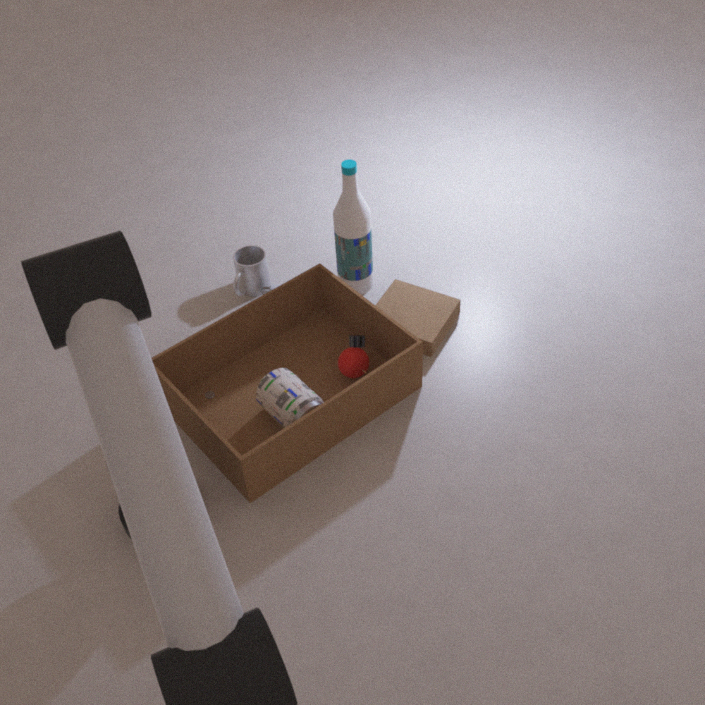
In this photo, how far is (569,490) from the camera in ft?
4.914

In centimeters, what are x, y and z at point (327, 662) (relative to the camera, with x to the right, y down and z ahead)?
(-3.7, 45.7, 130.6)

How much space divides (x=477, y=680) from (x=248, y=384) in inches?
27.62

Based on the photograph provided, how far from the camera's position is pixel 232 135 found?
2329mm

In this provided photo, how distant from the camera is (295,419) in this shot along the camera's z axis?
1544mm

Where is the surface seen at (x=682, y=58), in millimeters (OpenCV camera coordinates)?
(934, -832, 2501)

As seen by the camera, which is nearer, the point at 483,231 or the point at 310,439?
the point at 310,439

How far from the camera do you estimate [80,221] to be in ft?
6.866

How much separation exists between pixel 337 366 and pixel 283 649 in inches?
22.91

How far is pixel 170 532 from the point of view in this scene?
2.865 feet

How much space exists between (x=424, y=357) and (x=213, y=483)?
1.578ft

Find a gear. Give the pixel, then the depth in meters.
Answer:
[357,340], 1.666 meters

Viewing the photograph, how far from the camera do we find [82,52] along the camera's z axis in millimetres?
2694

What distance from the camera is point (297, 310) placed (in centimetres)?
178.2

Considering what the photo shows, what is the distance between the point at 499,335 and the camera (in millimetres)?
1764

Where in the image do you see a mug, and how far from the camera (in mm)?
[250,271], 1827 mm

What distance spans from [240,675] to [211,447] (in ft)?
2.400

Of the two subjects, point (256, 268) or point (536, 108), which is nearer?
point (256, 268)

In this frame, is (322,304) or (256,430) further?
(322,304)
